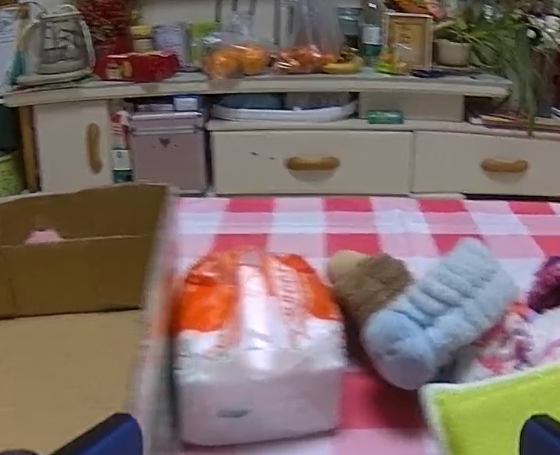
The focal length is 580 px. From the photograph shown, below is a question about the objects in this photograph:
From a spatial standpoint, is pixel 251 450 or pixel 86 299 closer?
pixel 251 450

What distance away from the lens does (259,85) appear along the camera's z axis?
54.40 inches

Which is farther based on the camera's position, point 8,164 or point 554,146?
point 8,164

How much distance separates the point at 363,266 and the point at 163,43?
4.258ft

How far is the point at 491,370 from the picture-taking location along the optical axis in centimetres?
28.0

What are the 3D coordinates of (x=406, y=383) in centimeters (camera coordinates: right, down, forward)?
(6.4, 7.9, 28.5)

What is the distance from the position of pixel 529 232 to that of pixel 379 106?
95.7 cm

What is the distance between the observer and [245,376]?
0.895 ft

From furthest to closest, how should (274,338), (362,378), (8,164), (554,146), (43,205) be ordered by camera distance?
(8,164) → (554,146) → (43,205) → (362,378) → (274,338)

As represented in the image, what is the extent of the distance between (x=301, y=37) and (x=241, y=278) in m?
1.194

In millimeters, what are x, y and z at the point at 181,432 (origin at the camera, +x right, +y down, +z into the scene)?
(-52, 104, 283)

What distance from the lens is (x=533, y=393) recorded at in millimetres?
250

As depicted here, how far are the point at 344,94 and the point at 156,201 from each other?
1141 mm

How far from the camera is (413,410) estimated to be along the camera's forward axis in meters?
0.312

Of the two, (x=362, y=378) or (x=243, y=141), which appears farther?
(x=243, y=141)

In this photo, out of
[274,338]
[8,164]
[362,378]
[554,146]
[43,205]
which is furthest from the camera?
[8,164]

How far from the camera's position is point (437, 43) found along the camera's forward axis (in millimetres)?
1462

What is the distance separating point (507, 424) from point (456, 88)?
125.4 centimetres

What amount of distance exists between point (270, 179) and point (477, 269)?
46.85 inches

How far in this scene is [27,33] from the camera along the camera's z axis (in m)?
1.484

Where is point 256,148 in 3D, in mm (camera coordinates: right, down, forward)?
(-60, -196, 1433)

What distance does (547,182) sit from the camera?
1.427 metres

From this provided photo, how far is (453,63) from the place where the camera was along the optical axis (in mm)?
1458
